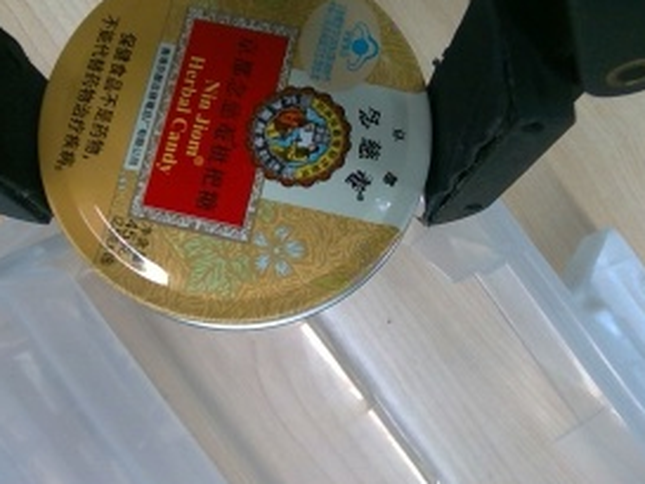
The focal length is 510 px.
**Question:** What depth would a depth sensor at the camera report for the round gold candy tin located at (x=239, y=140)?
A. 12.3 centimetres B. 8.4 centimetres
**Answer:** B. 8.4 centimetres

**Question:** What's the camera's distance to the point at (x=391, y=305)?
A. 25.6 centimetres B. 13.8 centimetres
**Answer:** A. 25.6 centimetres

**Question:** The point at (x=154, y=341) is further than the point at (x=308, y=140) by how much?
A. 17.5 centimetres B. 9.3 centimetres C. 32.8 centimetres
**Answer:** A. 17.5 centimetres

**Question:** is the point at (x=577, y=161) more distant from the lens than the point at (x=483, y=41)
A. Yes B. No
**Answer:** A. Yes

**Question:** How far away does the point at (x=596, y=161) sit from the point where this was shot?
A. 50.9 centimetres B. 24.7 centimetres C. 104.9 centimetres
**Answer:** B. 24.7 centimetres

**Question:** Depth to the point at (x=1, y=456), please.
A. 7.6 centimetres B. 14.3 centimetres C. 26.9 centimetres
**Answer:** C. 26.9 centimetres

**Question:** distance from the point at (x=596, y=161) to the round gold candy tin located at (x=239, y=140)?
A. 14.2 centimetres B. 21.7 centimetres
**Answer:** B. 21.7 centimetres

